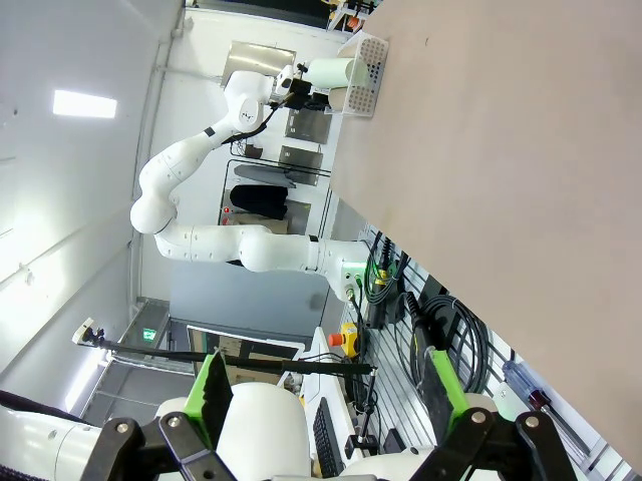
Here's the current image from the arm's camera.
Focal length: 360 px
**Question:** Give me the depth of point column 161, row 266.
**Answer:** Approx. 421 centimetres.

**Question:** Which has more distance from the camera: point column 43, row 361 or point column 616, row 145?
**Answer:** Point column 43, row 361.

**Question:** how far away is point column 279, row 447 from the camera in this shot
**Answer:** Approx. 31 centimetres.

